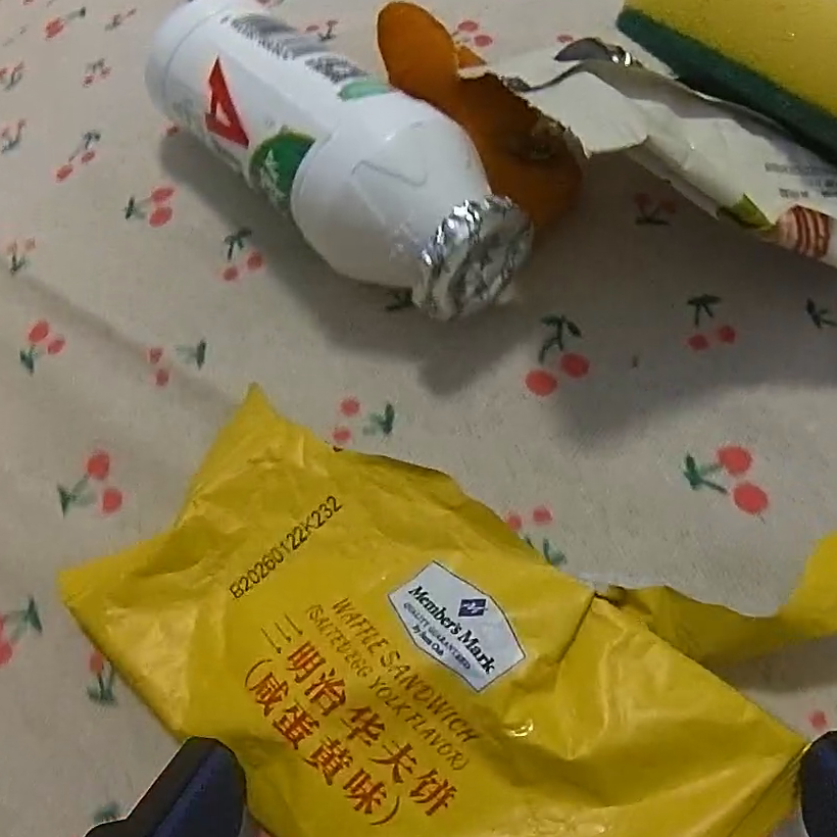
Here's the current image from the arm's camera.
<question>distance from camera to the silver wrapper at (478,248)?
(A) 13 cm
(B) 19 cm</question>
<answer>(A)</answer>
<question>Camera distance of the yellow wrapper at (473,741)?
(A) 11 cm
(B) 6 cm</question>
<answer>(A)</answer>
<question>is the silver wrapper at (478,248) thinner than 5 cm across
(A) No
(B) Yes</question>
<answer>(B)</answer>
